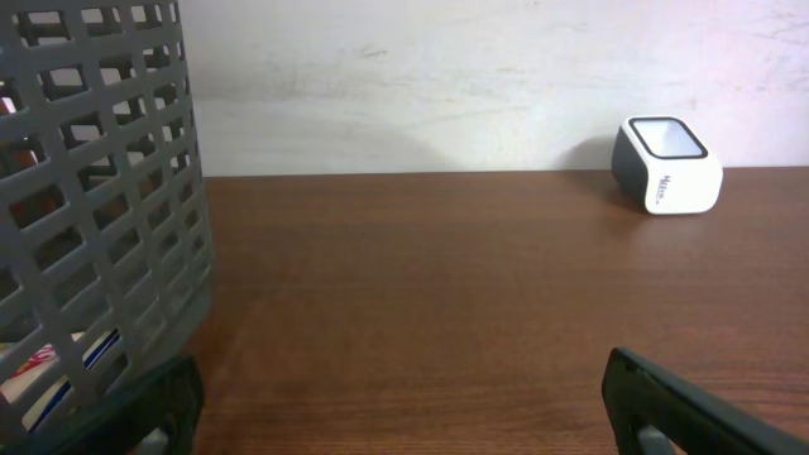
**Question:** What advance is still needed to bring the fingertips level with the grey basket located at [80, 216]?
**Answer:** Approx. 4.1 inches.

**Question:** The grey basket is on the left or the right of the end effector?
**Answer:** Left.

